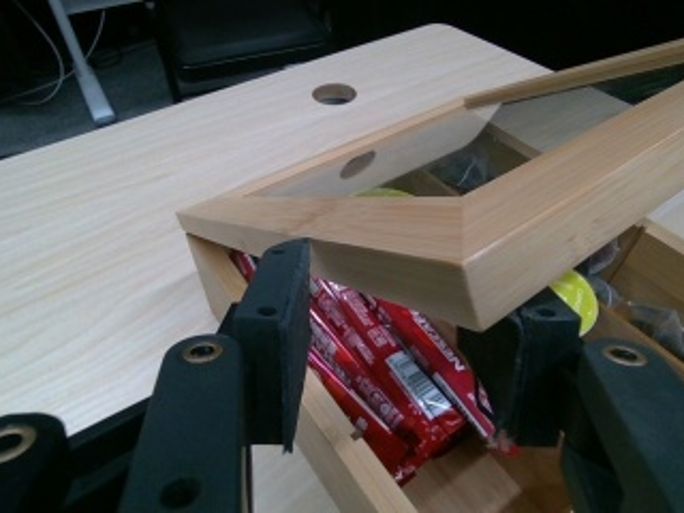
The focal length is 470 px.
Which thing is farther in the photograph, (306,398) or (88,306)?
(88,306)

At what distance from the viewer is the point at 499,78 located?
0.548 meters

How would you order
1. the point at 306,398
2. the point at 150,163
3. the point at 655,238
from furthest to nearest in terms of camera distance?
the point at 150,163 > the point at 655,238 > the point at 306,398

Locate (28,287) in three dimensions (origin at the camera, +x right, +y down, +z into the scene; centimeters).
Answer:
(-22.4, 2.2, 33.3)

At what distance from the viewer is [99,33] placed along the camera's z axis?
1927 mm

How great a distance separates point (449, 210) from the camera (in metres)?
0.101

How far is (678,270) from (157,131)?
0.455 m

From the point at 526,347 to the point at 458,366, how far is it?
14.2 centimetres

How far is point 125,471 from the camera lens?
64 millimetres

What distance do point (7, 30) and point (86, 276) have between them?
1532 mm

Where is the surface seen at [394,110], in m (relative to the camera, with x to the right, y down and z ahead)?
(0.057, -0.158, 0.500)

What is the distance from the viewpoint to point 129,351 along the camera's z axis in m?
0.296

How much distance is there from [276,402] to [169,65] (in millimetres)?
1204

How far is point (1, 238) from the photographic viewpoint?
368 mm

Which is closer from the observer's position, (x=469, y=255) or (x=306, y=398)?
(x=469, y=255)

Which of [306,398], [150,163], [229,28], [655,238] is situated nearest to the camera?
[306,398]

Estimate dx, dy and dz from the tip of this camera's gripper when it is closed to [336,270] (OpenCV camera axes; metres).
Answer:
(-0.013, -0.004, 0.012)

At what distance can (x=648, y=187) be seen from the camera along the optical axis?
10.0cm

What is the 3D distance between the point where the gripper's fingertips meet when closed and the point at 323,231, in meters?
0.026

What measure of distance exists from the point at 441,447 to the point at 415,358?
44 mm

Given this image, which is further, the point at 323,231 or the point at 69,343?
the point at 69,343

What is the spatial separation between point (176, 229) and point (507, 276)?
33.3cm

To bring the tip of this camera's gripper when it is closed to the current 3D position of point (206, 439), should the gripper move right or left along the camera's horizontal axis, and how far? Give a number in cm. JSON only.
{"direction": "left", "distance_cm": 2.7}

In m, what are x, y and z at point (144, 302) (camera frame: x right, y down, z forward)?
(-0.137, 0.032, 0.323)

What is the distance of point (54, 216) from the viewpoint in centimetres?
38.4

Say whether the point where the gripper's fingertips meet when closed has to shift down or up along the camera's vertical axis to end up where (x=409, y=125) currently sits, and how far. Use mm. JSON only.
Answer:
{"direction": "up", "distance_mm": 104}

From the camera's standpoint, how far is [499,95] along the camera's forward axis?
1.087 ft
